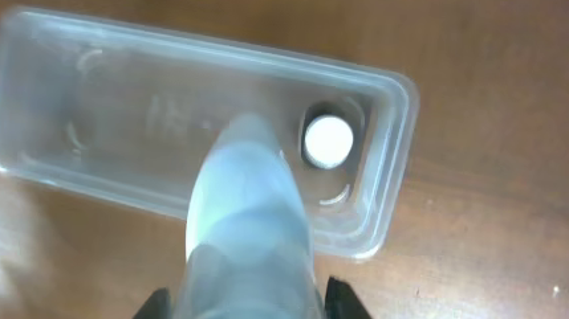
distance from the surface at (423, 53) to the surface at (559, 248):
0.207 meters.
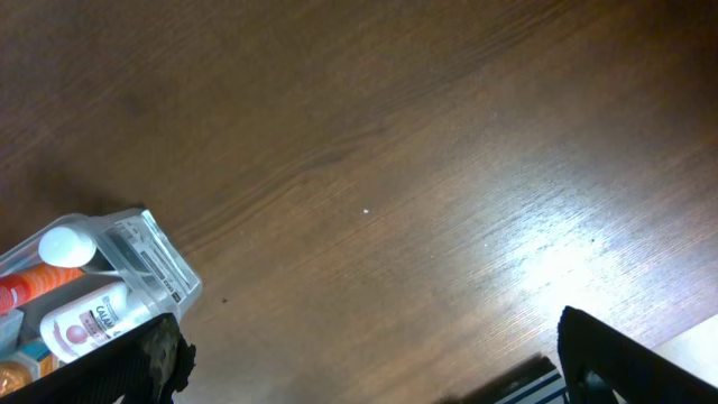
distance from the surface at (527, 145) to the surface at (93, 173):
0.445 meters.
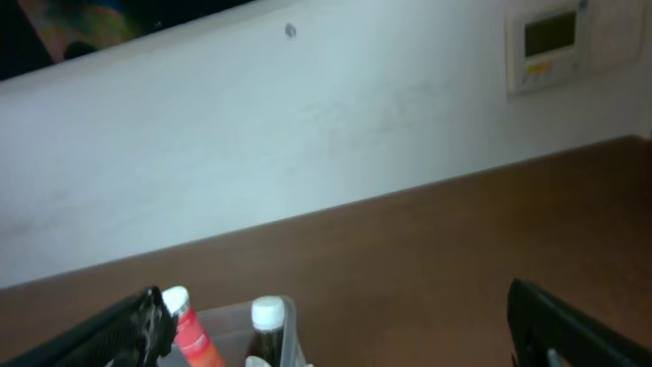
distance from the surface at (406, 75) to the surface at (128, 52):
0.465 meters.
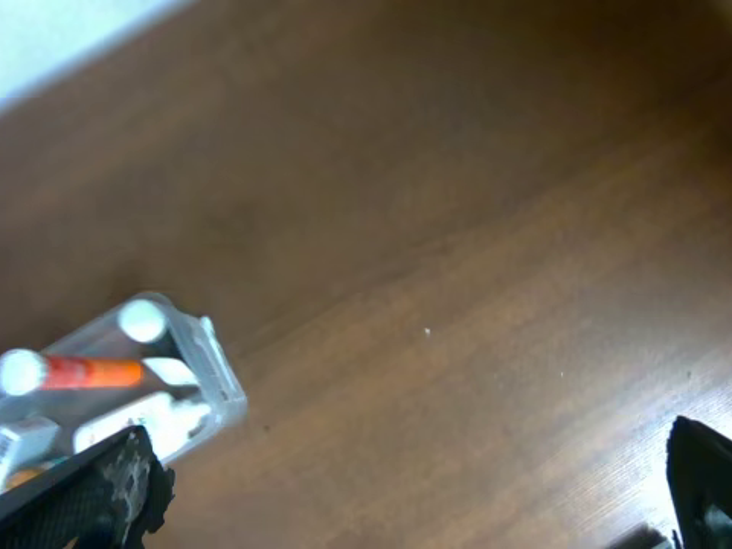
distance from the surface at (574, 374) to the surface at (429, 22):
0.403 meters.
